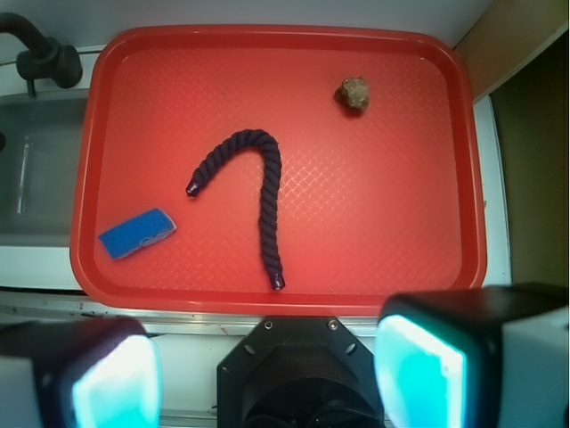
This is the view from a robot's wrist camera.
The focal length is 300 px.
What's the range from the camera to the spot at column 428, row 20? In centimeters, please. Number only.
30.6
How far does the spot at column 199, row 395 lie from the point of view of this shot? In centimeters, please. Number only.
28.9
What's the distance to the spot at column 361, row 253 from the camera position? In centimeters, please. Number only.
30.2
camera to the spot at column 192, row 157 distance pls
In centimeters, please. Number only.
30.9
